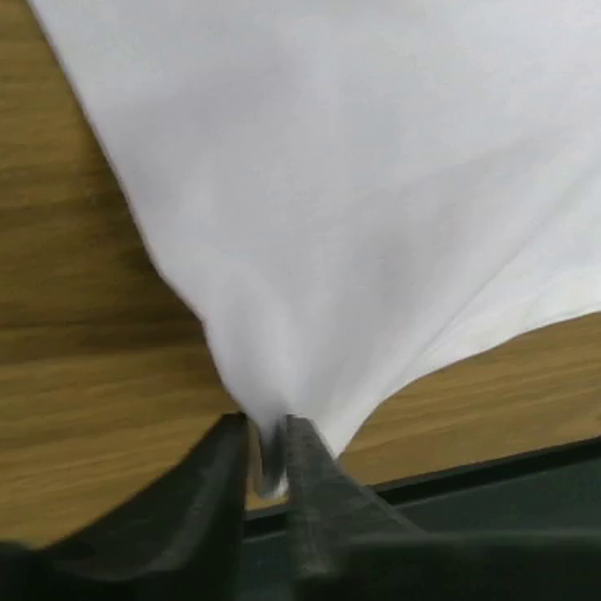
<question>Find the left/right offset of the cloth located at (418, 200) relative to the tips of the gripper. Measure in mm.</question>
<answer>35 millimeters right.</answer>
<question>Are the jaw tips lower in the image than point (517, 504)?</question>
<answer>No.</answer>
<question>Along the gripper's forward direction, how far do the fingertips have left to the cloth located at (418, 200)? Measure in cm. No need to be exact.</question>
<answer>4 centimeters.</answer>
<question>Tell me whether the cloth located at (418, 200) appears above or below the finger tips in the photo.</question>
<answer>Above.</answer>
